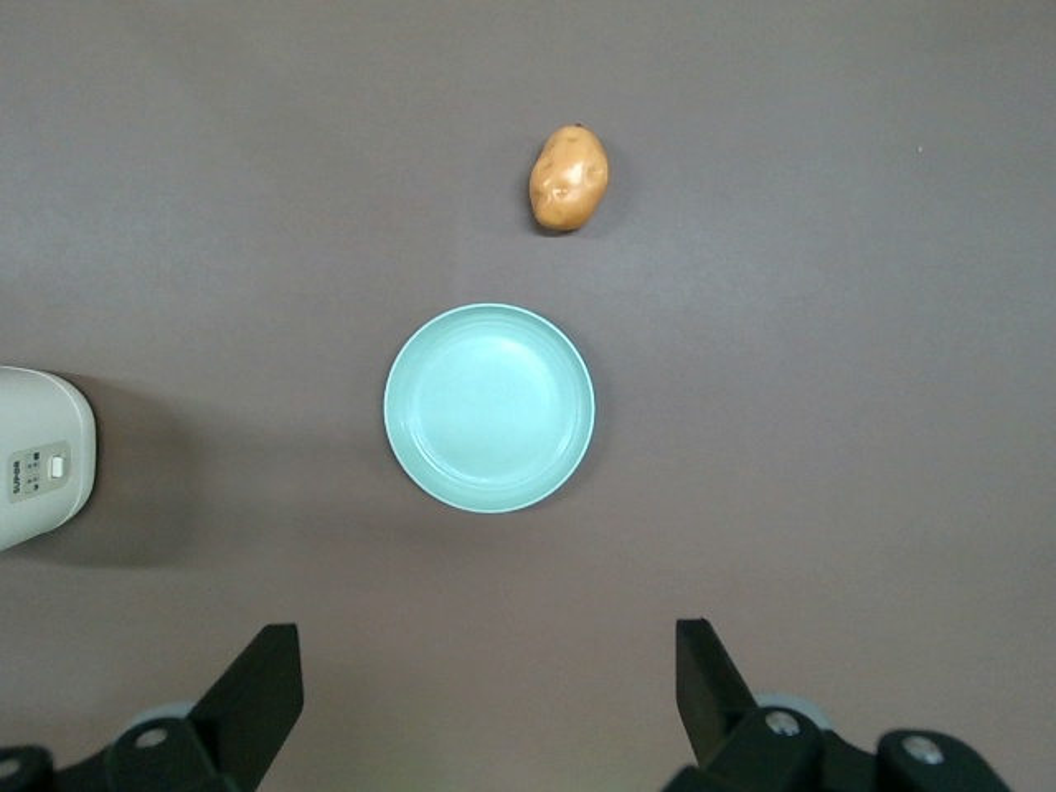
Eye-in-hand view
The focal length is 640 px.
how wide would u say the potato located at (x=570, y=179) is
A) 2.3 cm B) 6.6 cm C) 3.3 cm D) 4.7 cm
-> B) 6.6 cm
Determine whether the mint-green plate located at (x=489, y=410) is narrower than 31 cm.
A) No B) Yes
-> B) Yes
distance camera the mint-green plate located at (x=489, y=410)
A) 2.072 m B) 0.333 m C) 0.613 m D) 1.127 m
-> C) 0.613 m
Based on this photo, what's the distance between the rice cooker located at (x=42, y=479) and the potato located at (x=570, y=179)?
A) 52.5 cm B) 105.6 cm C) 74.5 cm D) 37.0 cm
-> A) 52.5 cm
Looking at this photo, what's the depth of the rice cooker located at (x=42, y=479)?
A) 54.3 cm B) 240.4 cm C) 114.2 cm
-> A) 54.3 cm
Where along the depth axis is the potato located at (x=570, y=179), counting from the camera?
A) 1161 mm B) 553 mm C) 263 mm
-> B) 553 mm
